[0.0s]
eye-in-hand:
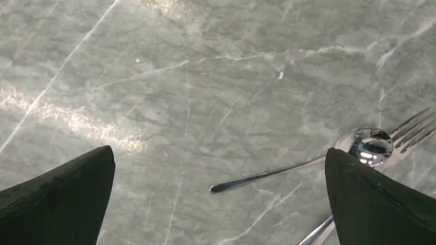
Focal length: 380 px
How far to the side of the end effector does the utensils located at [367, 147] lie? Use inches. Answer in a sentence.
The lateral offset of the utensils located at [367, 147] from the gripper fingertips is 4.6 in to the right.
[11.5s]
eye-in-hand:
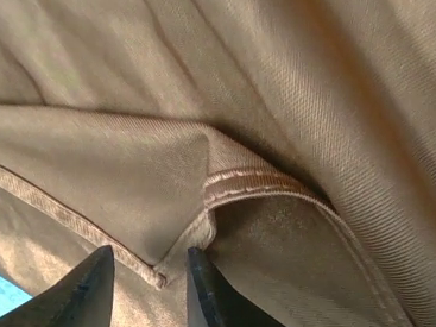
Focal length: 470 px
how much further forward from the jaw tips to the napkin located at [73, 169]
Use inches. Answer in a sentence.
The remaining forward travel before the fingers are even with the napkin located at [73, 169] is 1.4 in.
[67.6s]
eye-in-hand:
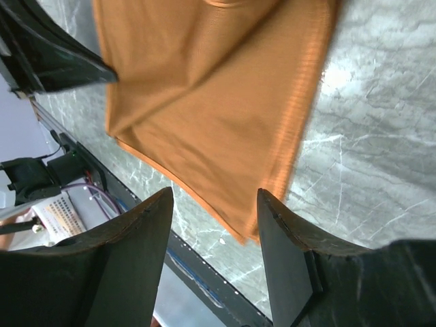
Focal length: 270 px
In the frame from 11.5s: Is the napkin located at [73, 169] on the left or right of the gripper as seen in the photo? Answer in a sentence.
Horizontally, the napkin located at [73, 169] is offset from the gripper to the left.
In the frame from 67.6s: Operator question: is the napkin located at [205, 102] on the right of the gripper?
Nope
